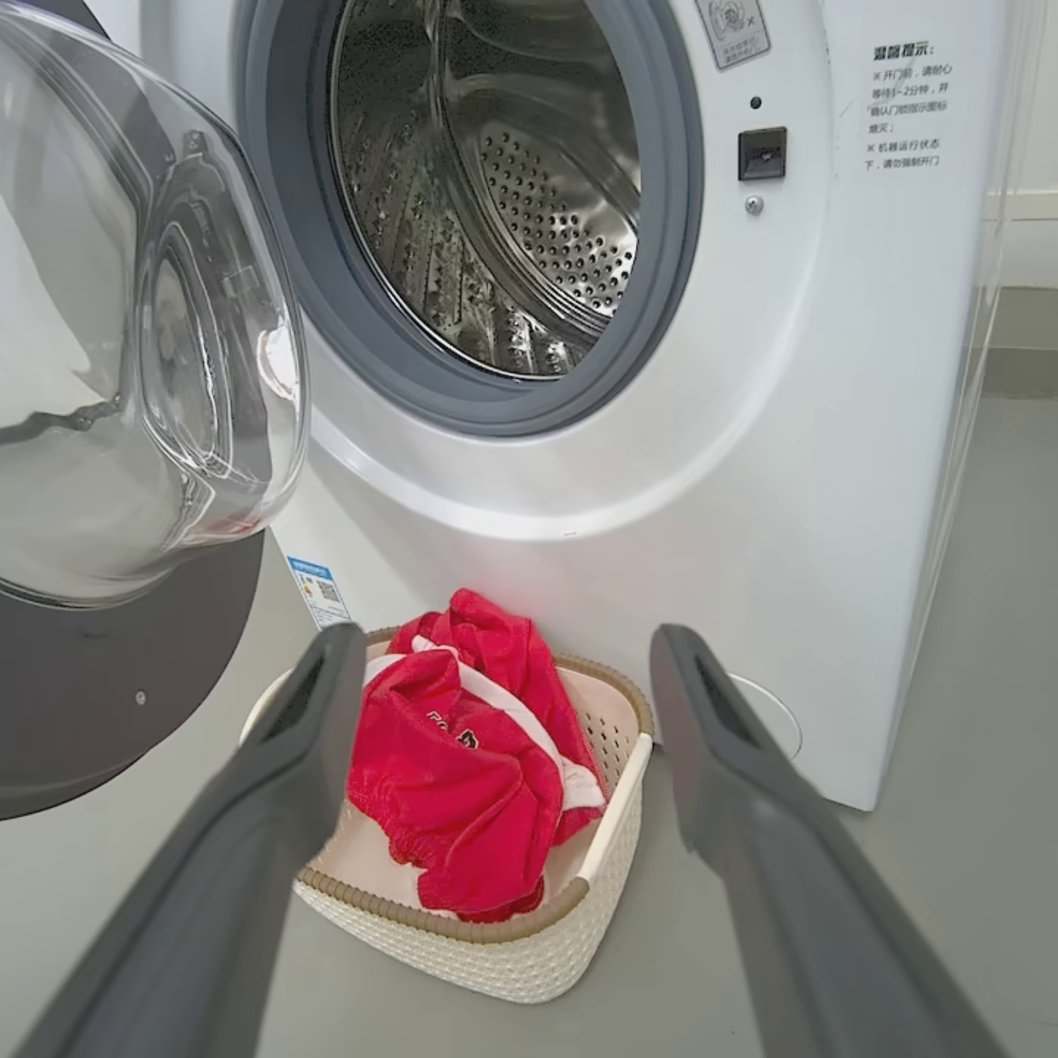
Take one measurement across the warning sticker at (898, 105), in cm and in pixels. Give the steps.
Physical span ≈ 3.0 cm
Opposite edges: (867, 101), (946, 113)
Span in the image = sqrt((946 - 867)^2 + (113 - 101)^2) = 80 px
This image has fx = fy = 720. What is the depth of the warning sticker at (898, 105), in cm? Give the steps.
Depth = focal length * physical span / span in the image = 720 * 3.0 / 80 = 27.0 cm
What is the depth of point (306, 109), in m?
0.512
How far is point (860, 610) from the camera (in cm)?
42.1
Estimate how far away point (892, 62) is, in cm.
27.8
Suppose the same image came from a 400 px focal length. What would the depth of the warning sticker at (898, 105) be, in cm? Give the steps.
Depth = focal length * physical span / span in the image = 400 * 3.0 / 80 = 15.0 cm
